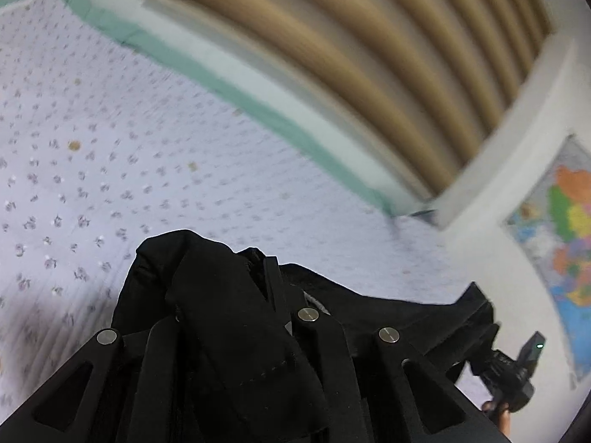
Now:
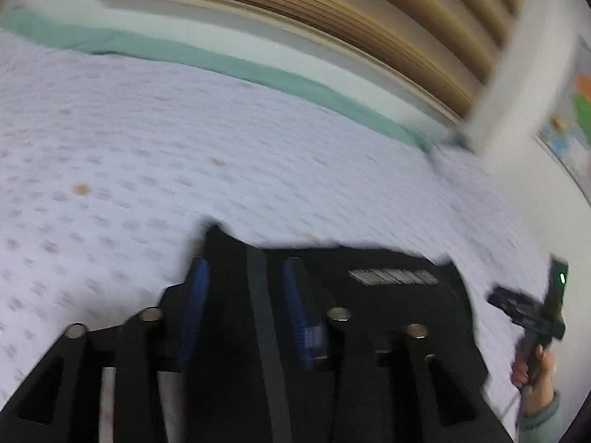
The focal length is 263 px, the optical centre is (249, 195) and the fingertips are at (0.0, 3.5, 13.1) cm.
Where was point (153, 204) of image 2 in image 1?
[129, 177]
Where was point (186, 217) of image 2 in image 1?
[152, 198]
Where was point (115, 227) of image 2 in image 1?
[91, 184]
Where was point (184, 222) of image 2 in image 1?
[150, 201]
